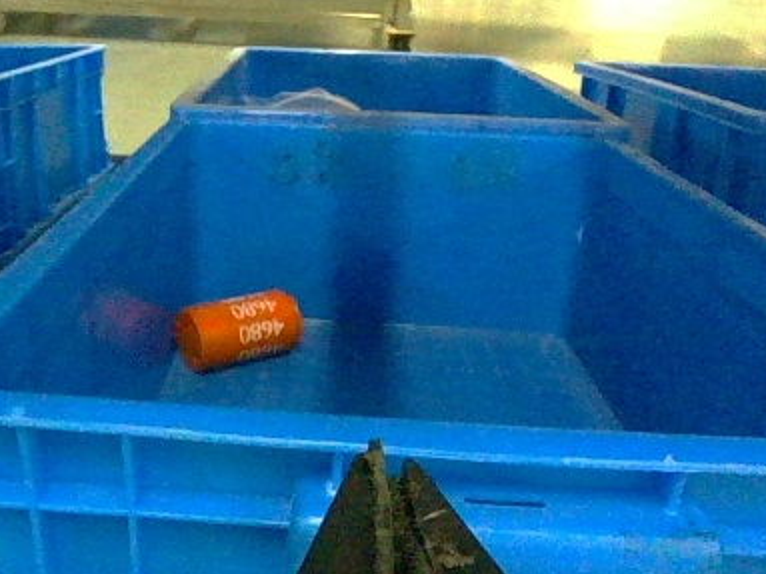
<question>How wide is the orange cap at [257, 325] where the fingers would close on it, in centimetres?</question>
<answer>4.5 centimetres</answer>
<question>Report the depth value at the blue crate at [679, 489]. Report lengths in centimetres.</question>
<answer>19.1 centimetres</answer>
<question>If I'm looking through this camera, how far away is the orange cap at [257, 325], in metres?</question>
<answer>0.557 metres</answer>
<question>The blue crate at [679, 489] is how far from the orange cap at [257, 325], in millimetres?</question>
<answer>384 millimetres</answer>
